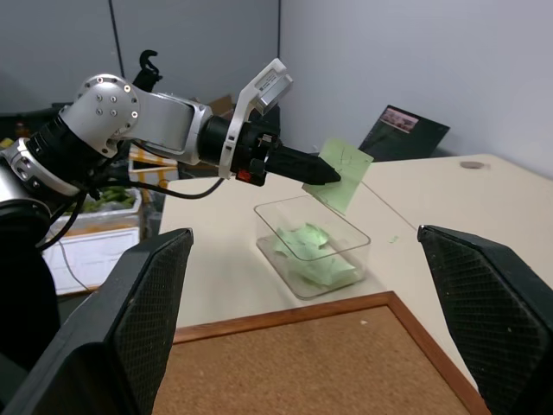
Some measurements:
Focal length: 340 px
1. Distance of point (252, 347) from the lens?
About 337 mm.
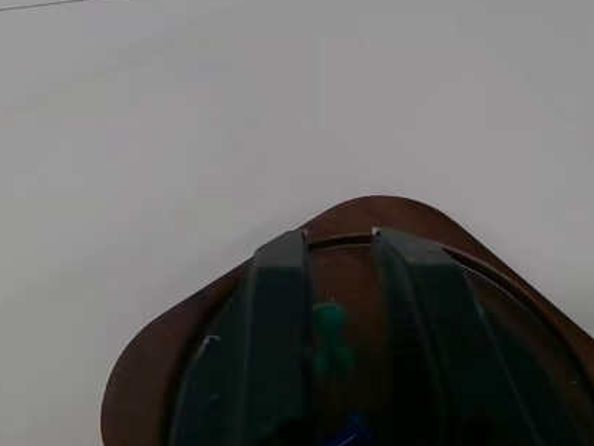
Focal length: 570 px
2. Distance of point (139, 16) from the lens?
About 208 mm.
